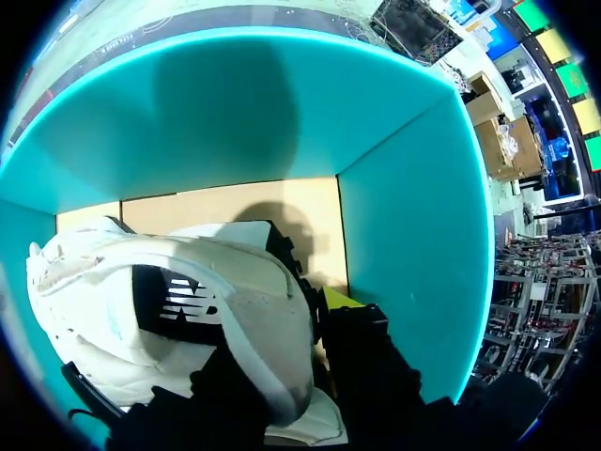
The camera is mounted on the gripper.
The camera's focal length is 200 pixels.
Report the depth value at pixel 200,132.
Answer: 2.9 inches
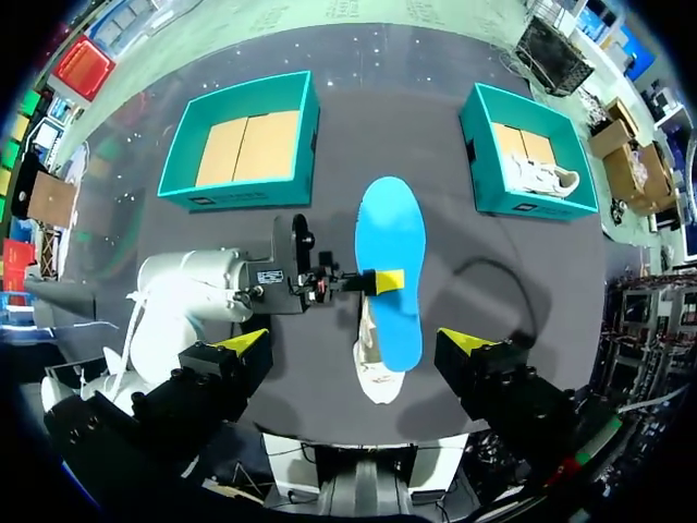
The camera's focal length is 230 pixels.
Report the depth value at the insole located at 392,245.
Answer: 10.8 inches
